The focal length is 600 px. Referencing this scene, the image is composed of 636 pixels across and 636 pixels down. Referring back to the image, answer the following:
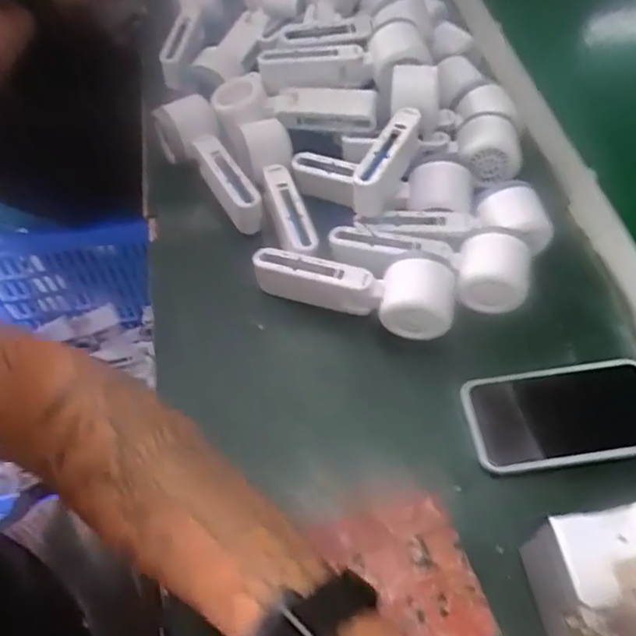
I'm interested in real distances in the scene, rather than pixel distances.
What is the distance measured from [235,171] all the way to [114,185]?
0.476m

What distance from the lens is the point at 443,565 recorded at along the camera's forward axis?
0.367 meters

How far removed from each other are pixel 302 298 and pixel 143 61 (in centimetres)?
35.4

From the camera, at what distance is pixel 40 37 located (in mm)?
659

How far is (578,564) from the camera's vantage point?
1.079 feet

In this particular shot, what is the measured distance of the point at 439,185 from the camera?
0.538 m

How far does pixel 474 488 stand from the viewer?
43.5cm

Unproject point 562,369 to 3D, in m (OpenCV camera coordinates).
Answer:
(0.191, 0.040, 0.468)

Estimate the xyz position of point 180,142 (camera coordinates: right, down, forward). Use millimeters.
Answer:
(-131, -167, 571)

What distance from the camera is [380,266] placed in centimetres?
49.6

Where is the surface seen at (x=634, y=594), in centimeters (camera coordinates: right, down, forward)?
(16.3, 14.2, 30.8)

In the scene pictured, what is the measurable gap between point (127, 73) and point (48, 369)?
0.492 m

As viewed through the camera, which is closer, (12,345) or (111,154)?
(12,345)

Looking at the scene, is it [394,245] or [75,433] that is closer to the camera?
[75,433]

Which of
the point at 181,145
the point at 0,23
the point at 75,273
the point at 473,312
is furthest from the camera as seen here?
the point at 75,273

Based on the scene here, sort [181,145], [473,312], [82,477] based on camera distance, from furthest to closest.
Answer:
[181,145], [473,312], [82,477]

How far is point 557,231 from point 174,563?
1.369ft

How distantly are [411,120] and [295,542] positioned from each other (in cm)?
36.3

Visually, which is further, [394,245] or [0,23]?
[0,23]

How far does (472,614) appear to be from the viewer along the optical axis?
352mm

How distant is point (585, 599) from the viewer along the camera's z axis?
12.58 inches

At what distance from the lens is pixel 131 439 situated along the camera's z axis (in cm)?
29.9

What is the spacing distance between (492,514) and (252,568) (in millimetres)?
221
